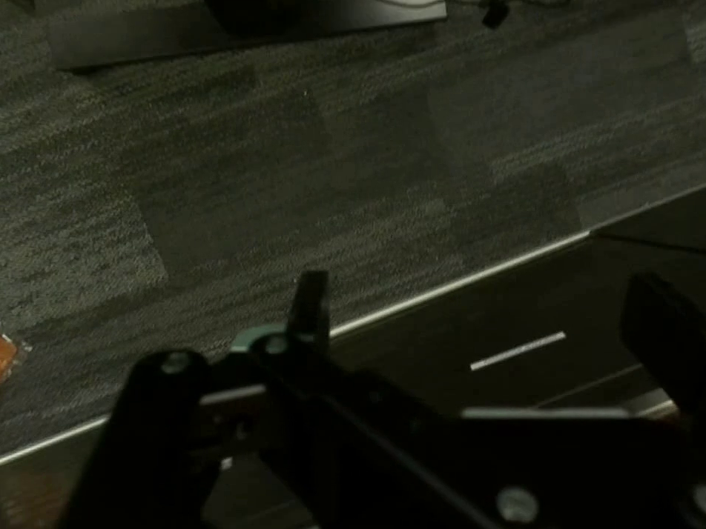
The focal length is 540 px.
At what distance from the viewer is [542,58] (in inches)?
44.52

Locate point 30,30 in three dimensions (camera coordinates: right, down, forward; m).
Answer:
(-0.630, -0.461, 1.107)

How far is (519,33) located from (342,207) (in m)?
0.518

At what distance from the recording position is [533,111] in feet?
3.752

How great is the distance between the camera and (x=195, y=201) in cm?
115.7

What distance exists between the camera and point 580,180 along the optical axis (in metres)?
1.163

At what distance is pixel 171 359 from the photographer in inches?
4.27

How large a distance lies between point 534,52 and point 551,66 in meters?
0.047

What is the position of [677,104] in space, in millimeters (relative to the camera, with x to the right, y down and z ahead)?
(702, -348, 1144)

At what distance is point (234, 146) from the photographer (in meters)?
1.143

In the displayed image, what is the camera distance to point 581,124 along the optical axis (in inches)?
45.20

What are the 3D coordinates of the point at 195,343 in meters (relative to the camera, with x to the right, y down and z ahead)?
(-0.340, 0.172, 1.199)

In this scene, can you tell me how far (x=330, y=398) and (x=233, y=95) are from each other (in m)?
1.126

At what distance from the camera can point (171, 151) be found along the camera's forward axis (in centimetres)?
114.1

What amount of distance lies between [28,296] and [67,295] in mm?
78

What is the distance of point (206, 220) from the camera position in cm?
116.4

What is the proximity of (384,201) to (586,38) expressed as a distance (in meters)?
0.547

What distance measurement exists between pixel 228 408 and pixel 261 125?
108.6cm
